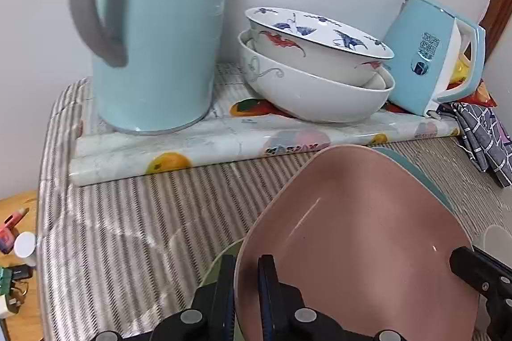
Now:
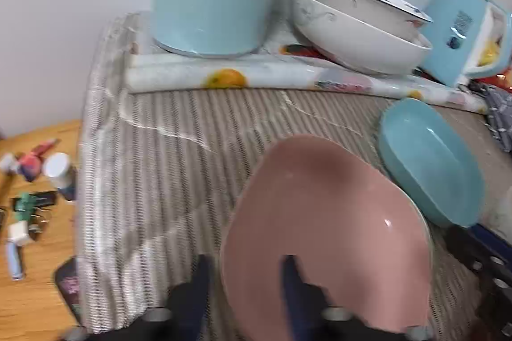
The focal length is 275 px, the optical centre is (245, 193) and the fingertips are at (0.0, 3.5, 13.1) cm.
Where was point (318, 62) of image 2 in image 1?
[270, 123]
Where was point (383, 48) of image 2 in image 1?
[339, 98]
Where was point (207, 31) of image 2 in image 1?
[149, 106]
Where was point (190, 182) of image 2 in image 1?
[139, 285]
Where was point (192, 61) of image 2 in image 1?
[135, 143]
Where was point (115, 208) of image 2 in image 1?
[73, 312]
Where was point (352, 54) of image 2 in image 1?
[307, 109]
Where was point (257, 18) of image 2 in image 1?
[201, 81]
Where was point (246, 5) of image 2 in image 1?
[184, 73]
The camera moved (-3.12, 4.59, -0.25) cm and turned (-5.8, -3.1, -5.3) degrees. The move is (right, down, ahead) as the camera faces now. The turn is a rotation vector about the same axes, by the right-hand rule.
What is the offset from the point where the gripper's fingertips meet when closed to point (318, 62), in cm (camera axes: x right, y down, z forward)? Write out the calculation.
In image 1: (270, 123)
Lens distortion: too large to triangulate
Depth by eye ~ 27.0 cm
Right of the camera ~ 8.0 cm
Down from the camera ~ -14.4 cm
Offset = (right, down, depth) - fingertips = (8.0, -14.4, 27.0) - (0.0, 3.5, 13.1) = (8.0, -17.9, 13.9) cm
Would the fingertips close on that exact spot? no
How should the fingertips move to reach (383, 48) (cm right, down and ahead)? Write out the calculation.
In image 1: (339, 98)
Lens distortion: too large to triangulate
Depth by eye ~ 22.8 cm
Right of the camera ~ 14.3 cm
Down from the camera ~ -15.0 cm
Offset = (right, down, depth) - fingertips = (14.3, -15.0, 22.8) - (0.0, 3.5, 13.1) = (14.3, -18.5, 9.7) cm
Would the fingertips close on that exact spot? no
